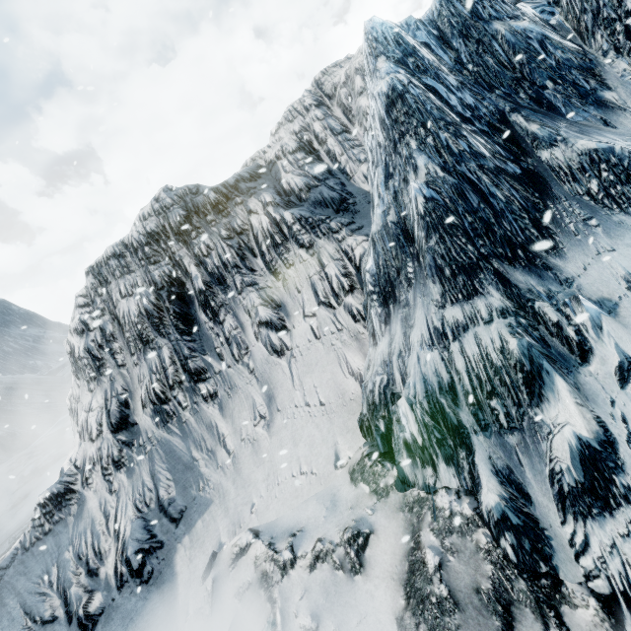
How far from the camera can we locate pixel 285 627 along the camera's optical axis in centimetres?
313

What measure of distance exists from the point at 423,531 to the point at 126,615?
4.24 metres

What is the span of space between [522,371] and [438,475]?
1.27 meters

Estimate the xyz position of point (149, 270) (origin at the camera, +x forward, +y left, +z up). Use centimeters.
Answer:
(705, 371, 100)

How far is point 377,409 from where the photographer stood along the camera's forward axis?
4270mm

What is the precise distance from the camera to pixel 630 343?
270 cm

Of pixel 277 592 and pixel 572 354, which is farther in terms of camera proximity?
pixel 277 592

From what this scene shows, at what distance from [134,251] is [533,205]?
7593 mm

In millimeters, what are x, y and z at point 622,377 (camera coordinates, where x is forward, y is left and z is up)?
(2646, -2576, -517)

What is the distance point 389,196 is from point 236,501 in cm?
526

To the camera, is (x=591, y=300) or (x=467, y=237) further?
(x=467, y=237)

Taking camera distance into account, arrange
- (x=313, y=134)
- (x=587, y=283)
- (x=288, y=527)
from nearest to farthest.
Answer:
(x=587, y=283) < (x=288, y=527) < (x=313, y=134)

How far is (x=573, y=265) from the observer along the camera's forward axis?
337 centimetres

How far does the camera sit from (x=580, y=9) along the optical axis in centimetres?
474

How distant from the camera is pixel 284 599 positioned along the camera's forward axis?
332 cm

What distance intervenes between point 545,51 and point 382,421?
234 inches

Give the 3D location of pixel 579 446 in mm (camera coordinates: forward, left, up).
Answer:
(2475, -2069, -1025)

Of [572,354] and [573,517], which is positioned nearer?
[573,517]

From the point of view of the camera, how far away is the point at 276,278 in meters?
6.76

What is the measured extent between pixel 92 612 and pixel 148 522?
111 centimetres

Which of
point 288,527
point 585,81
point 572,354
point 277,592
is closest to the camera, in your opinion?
point 572,354

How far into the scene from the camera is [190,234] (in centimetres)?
731

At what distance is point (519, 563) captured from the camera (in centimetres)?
237
